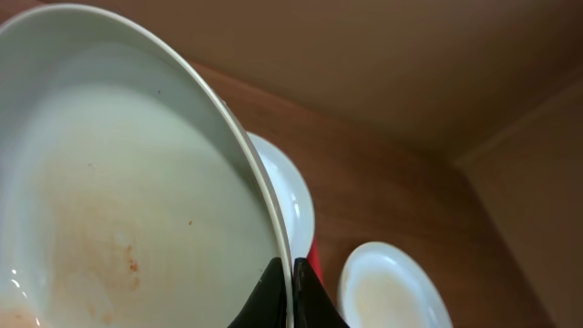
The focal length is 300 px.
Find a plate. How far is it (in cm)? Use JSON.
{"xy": [292, 192], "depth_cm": 37.0}
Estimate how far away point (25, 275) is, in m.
0.15
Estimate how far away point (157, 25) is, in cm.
42.0
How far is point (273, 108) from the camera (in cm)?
51.5
